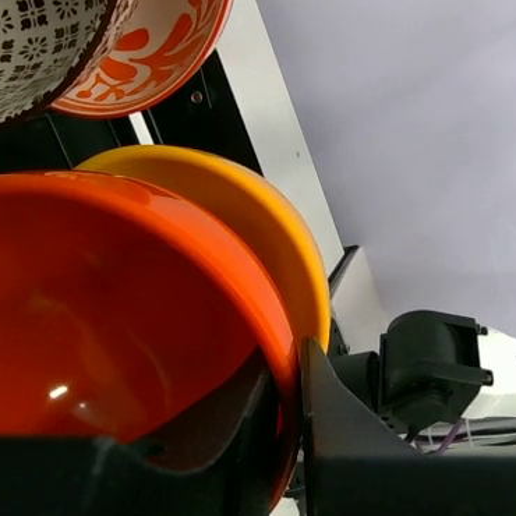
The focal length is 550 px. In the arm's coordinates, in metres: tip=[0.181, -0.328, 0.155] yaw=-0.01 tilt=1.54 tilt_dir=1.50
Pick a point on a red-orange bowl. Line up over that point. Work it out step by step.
Red-orange bowl: at (71, 304)
Spot straight below the gripper: (152, 376)
Gap right in the image ≈ -0.027 m
Gap up in the image ≈ 0.013 m
Image right, in the arm's axes = (cos(yaw), sin(yaw)) = (cos(-0.01), sin(-0.01)) = (1.000, -0.010)
Image up, in the arm's axes = (-sin(yaw), cos(yaw)) = (0.010, 1.000)
Move = gap right × image right + gap up × image up = -0.027 × (1.000, -0.010) + 0.013 × (0.010, 1.000) = (-0.027, 0.013) m
Goal = tip + move = (0.181, -0.328) + (-0.027, 0.013) = (0.154, -0.315) m
Length of the move = √((-0.027)² + 0.013²) = 0.030 m
Lined up already (within 0.02 m)? 0.030 ≥ 0.02, so no
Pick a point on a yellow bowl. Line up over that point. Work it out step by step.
Yellow bowl: at (208, 180)
Spot straight below the gripper: (152, 376)
Gap right in the image ≈ -0.025 m, after correcting for the viewing angle (in raw pixels, the point is right of the landing spot)
Gap up in the image ≈ 0.048 m
Image right, in the arm's axes = (cos(yaw), sin(yaw)) = (cos(-0.01), sin(-0.01)) = (1.000, -0.010)
Image up, in the arm's axes = (-sin(yaw), cos(yaw)) = (0.010, 1.000)
Move = gap right × image right + gap up × image up = -0.025 × (1.000, -0.010) + 0.048 × (0.010, 1.000) = (-0.025, 0.048) m
Goal = tip + move = (0.181, -0.328) + (-0.025, 0.048) = (0.156, -0.280) m
Length of the move = √((-0.025)² + 0.048²) = 0.054 m
Lined up already (within 0.02 m)? 0.054 ≥ 0.02, so no
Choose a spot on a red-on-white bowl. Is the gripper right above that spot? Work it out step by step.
Red-on-white bowl: at (170, 34)
Spot straight below the gripper: (152, 376)
Gap right in the image ≈ -0.030 m, after correcting for the viewing angle (in raw pixels, the point is right of the landing spot)
Gap up in the image ≈ 0.144 m
Image right, in the arm's axes = (cos(yaw), sin(yaw)) = (cos(-0.01), sin(-0.01)) = (1.000, -0.010)
Image up, in the arm's axes = (-sin(yaw), cos(yaw)) = (0.010, 1.000)
Move = gap right × image right + gap up × image up = -0.030 × (1.000, -0.010) + 0.144 × (0.010, 1.000) = (-0.029, 0.144) m
Goal = tip + move = (0.181, -0.328) + (-0.029, 0.144) = (0.152, -0.184) m
Length of the move = √((-0.029)² + 0.144²) = 0.147 m
Lined up (within 0.02 m)? 0.147 ≥ 0.02, so no
